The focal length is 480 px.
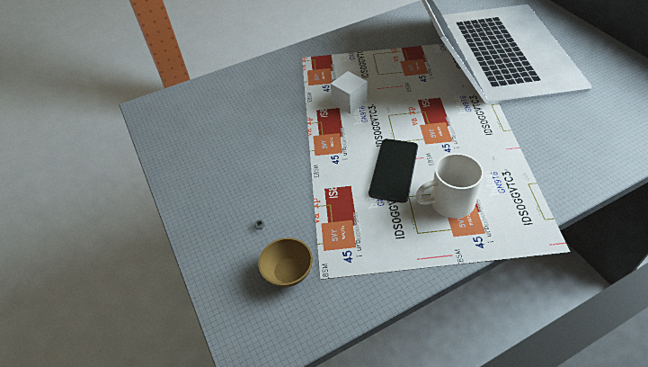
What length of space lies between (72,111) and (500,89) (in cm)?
195.5

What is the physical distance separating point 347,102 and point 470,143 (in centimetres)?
26.9

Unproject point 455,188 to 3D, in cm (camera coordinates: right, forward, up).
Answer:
(21.6, 78.8, -0.8)

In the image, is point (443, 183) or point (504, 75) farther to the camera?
point (504, 75)

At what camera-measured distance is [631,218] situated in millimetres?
1328

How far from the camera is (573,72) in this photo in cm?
106.3

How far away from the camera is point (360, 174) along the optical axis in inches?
36.60

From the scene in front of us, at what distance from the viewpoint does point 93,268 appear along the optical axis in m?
1.685

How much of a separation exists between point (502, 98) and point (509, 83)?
0.180ft

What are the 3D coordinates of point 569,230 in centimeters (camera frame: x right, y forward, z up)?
(81.5, 158.2, -15.7)

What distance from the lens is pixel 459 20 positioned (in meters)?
1.225

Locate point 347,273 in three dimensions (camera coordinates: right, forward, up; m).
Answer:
(0.039, 0.793, -0.149)

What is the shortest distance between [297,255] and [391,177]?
0.776 feet

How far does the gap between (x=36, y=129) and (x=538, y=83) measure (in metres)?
2.088

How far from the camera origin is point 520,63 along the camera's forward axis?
1094mm

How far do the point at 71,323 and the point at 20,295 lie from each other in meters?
0.236

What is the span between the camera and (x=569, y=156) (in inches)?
36.36

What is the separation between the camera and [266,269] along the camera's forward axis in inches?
31.24

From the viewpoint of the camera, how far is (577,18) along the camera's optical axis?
1.220 metres
